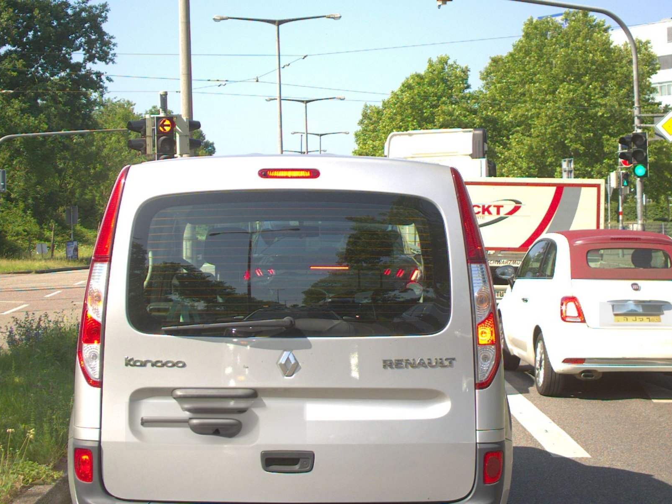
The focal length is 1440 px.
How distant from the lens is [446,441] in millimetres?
5381

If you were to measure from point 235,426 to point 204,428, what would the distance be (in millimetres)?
183

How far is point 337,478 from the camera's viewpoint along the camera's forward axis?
209 inches

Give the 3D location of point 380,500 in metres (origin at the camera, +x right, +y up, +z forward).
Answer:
(0.17, -0.92, 5.35)

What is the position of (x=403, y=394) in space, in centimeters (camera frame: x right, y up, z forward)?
(25, -52, 536)

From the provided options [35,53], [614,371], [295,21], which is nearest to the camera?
[614,371]

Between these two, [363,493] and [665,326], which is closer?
[363,493]

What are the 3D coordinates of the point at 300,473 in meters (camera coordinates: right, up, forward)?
(-0.13, -0.81, 5.32)

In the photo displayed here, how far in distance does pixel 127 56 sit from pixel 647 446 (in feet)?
219

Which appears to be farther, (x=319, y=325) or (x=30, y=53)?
(x=30, y=53)

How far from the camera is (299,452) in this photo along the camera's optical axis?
5.35 m

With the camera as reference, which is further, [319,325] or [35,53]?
[35,53]

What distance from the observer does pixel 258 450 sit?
219 inches

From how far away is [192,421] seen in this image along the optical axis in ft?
17.7

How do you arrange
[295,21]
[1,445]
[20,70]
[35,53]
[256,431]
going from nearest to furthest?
[256,431]
[1,445]
[295,21]
[20,70]
[35,53]

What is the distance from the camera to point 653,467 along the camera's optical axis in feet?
30.8

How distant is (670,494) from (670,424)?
10.00 ft

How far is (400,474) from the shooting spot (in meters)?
5.32

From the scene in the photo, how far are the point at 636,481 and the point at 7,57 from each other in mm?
65761

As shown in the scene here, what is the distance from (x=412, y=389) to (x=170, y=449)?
97cm

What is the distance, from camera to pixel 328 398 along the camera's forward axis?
5321 mm

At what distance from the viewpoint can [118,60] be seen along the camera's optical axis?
245 feet

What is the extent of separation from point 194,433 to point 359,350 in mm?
741
